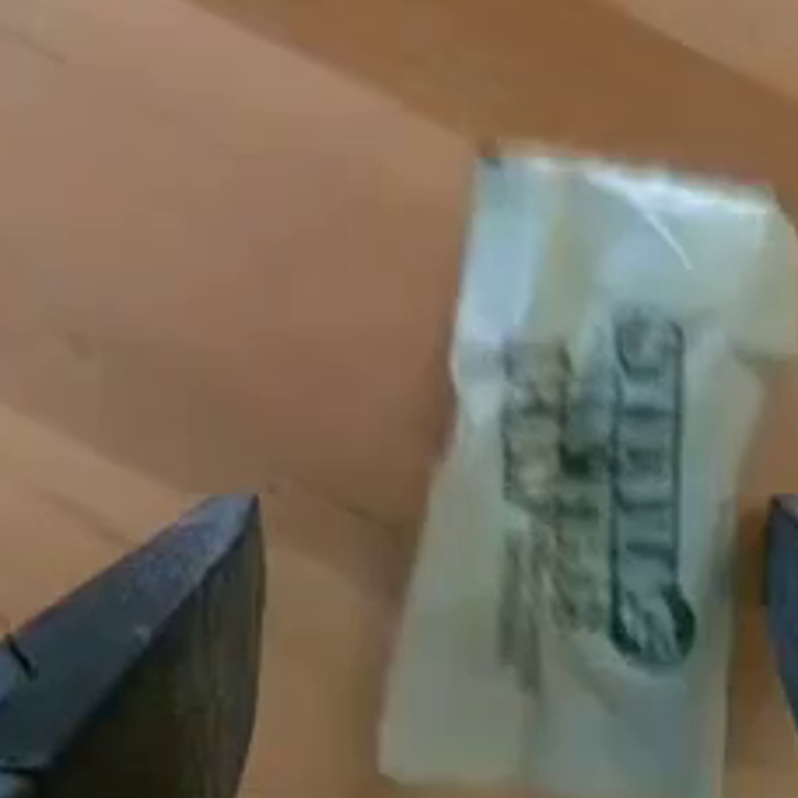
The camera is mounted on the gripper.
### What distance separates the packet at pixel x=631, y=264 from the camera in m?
0.108 m.

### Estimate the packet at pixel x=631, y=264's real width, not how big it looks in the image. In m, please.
0.028 m.

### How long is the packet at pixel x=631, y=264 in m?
0.062 m.

